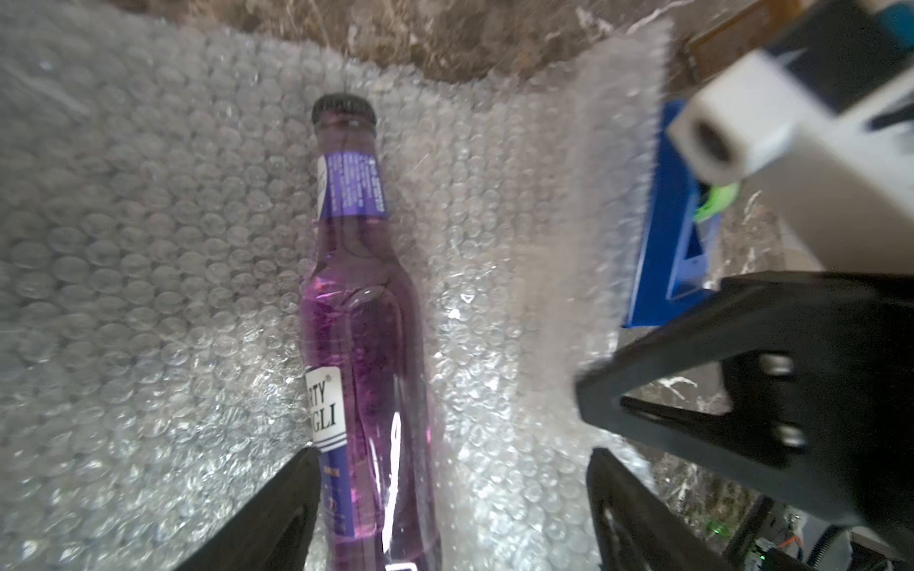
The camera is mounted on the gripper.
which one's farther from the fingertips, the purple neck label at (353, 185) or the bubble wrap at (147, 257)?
the bubble wrap
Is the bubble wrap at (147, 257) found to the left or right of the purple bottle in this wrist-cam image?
left
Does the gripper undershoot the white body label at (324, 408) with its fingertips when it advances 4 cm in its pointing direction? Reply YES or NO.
NO
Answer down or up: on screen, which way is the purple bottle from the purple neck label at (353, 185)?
down
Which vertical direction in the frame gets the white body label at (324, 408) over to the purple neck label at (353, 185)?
up
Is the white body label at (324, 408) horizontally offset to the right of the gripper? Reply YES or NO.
NO
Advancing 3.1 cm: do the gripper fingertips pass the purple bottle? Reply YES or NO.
NO
